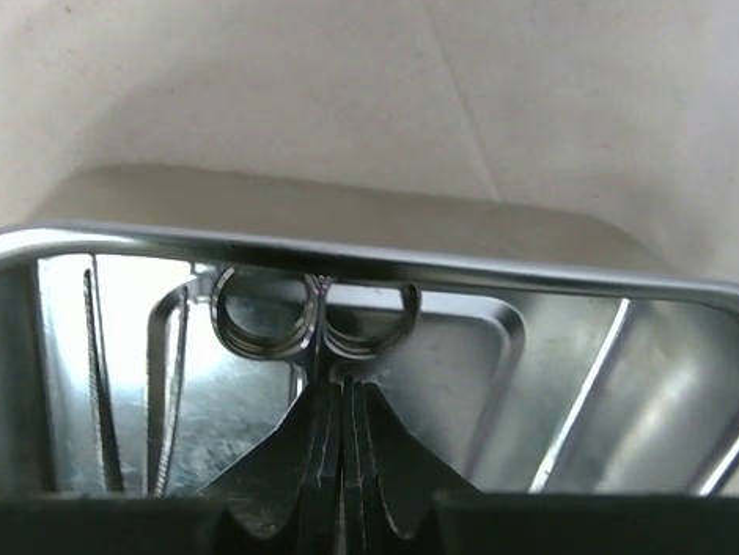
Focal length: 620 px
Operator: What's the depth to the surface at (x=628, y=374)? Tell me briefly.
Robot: The camera is separated from the surface at (x=628, y=374) by 6.2 inches.
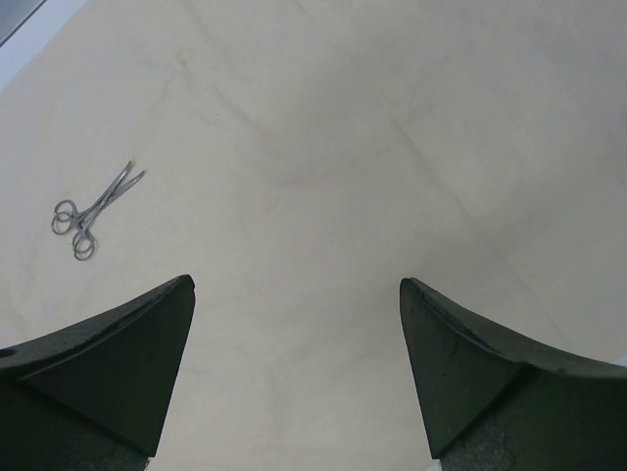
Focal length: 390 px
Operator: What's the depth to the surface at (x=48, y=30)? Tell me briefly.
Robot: The camera is separated from the surface at (x=48, y=30) by 17.0 inches.
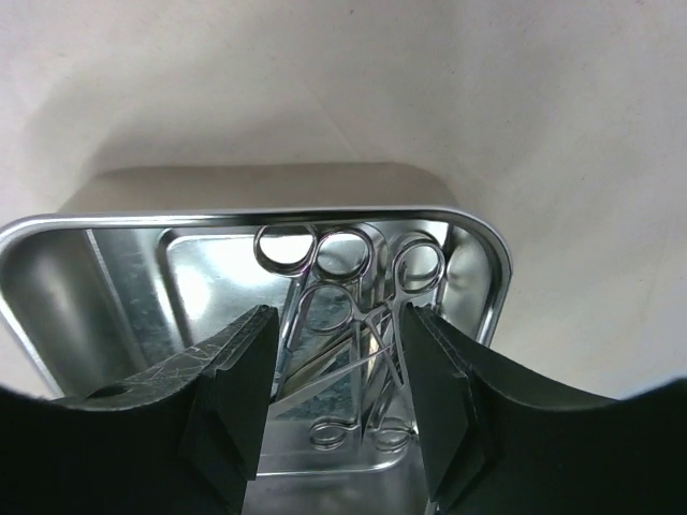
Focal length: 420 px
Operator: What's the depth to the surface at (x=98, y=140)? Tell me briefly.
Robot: The camera is separated from the surface at (x=98, y=140) by 5.4 inches.
